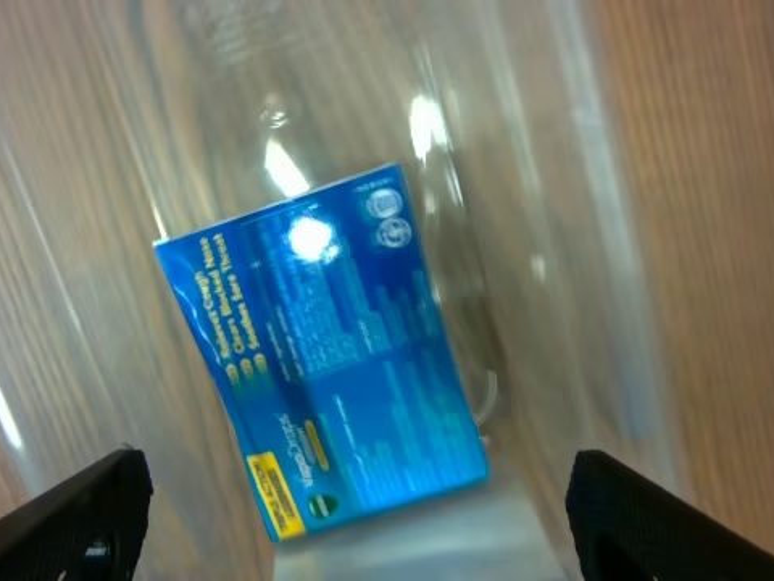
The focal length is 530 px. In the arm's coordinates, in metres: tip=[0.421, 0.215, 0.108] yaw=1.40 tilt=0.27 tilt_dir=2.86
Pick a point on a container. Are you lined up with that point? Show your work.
Container: at (89, 126)
Where the gripper would land: (345, 356)
Error right in the picture: about -0.096 m
Error up in the picture: about 0.078 m
Picture right, in the arm's axes = (cos(yaw), sin(yaw)) = (cos(1.40), sin(1.40)) = (0.170, 0.985)
Picture up, in the arm's axes = (-sin(yaw), cos(yaw)) = (-0.985, 0.170)
Move = error right * picture right + error up * picture up = -0.096 * (0.170, 0.985) + 0.078 * (-0.985, 0.170) = (-0.093, -0.081) m
Goal = tip + move = (0.421, 0.215) + (-0.093, -0.081) = (0.328, 0.134) m
Distance to move = sqrt((-0.093)^2 + (-0.081)^2) = 0.123 m
Lined up (within 0.02 m)? 0.123 >= 0.02, so no
